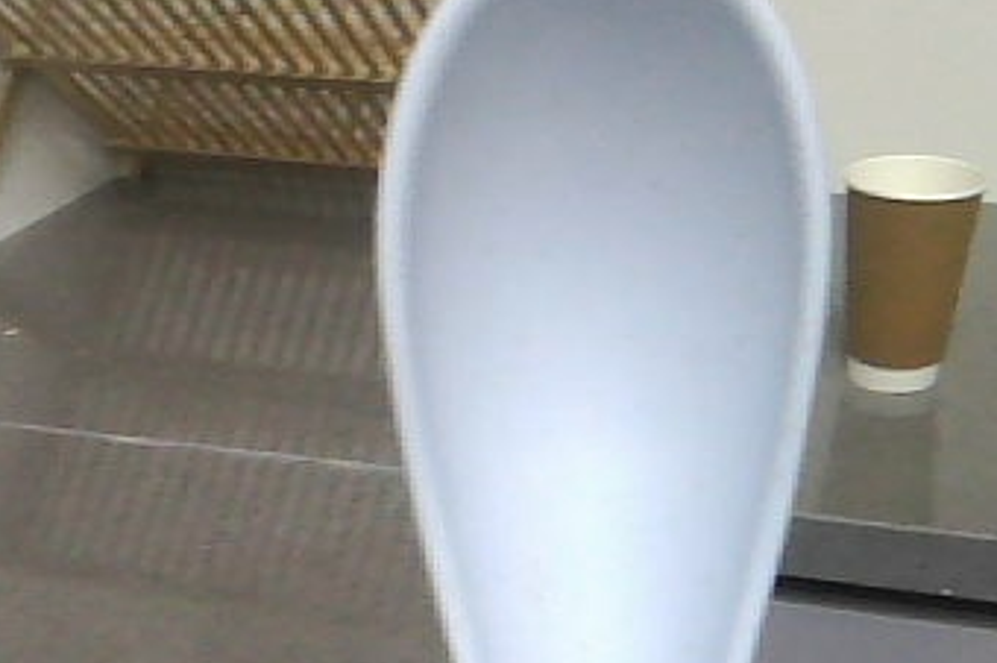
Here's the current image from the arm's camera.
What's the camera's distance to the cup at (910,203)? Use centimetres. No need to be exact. 84 centimetres
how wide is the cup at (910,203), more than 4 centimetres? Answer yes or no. Yes
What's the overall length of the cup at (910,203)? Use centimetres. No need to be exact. 15 centimetres
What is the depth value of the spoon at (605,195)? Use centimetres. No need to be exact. 12 centimetres
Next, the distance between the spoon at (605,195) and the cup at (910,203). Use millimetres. 758 millimetres
